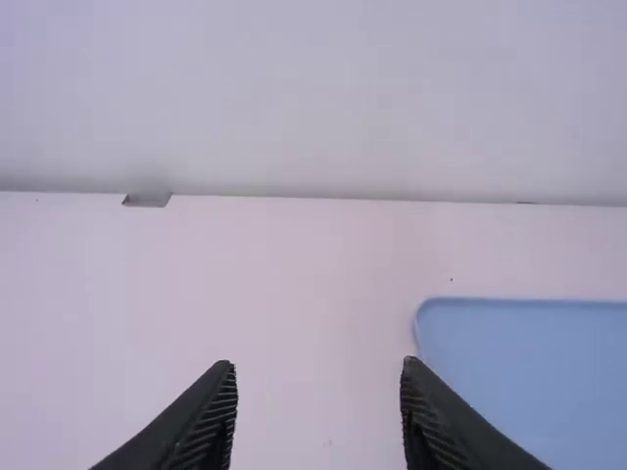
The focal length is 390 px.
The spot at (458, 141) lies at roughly 53 centimetres from the camera.
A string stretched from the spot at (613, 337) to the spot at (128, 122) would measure 63 centimetres.
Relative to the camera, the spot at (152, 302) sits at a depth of 41 centimetres.
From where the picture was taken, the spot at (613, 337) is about 39 centimetres away.
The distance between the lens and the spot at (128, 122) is 52 centimetres.
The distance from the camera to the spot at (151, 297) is 42 centimetres.
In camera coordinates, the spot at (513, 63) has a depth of 46 centimetres.
